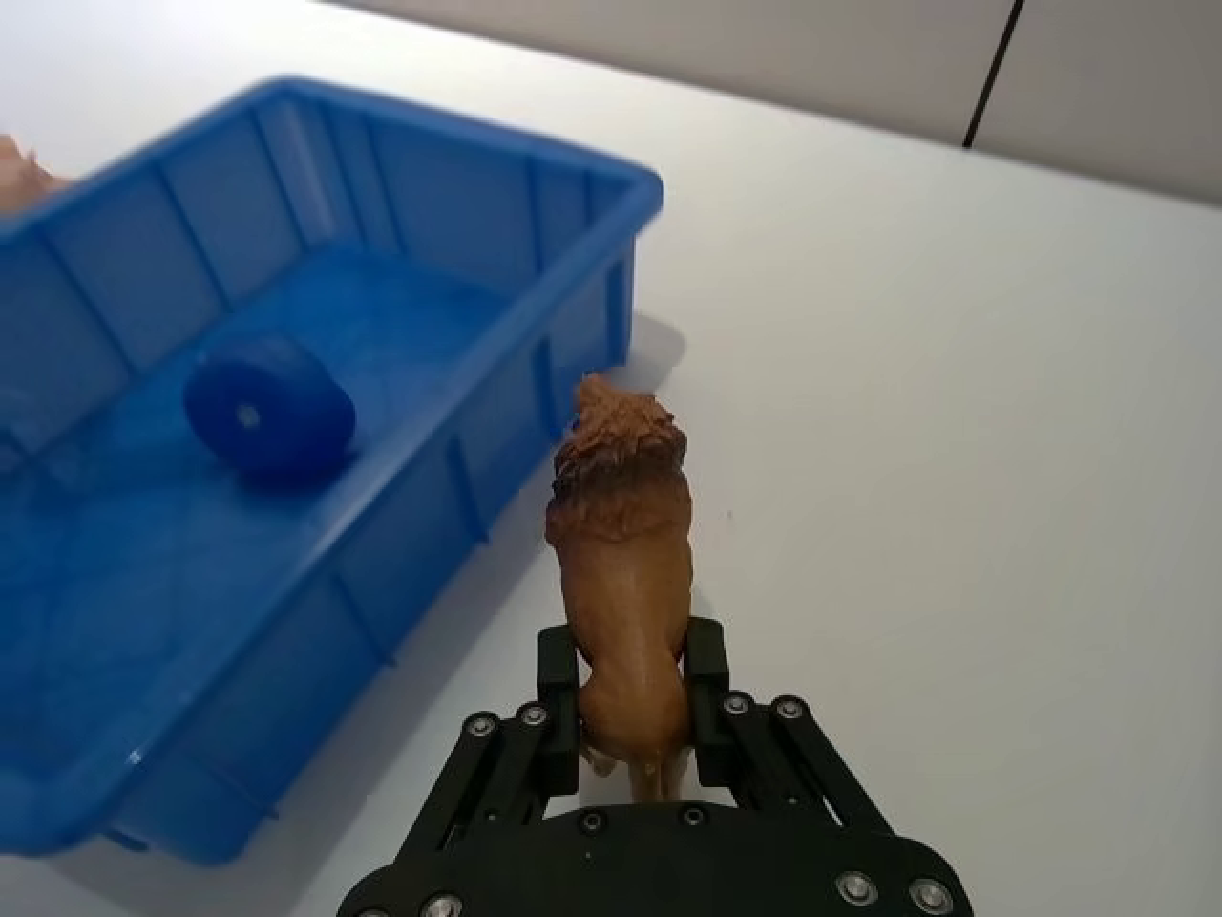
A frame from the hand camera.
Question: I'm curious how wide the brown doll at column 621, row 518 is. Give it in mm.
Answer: around 28 millimeters

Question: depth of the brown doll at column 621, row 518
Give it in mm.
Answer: around 161 millimeters

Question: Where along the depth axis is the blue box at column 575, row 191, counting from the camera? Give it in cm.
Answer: around 26.5 centimeters

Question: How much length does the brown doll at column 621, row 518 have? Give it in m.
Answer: around 0.080 meters

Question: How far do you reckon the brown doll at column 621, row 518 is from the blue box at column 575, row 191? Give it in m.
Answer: around 0.150 meters

